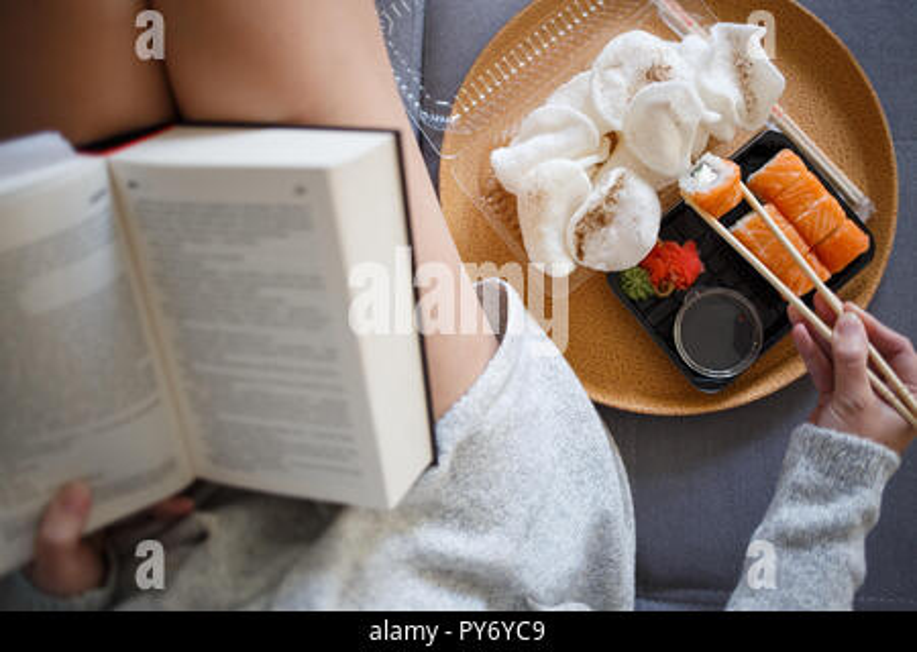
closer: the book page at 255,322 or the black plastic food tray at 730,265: The book page
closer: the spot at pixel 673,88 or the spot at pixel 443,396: The spot at pixel 443,396
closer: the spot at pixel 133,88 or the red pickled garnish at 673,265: The spot at pixel 133,88
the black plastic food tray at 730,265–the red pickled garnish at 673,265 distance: 46 millimetres
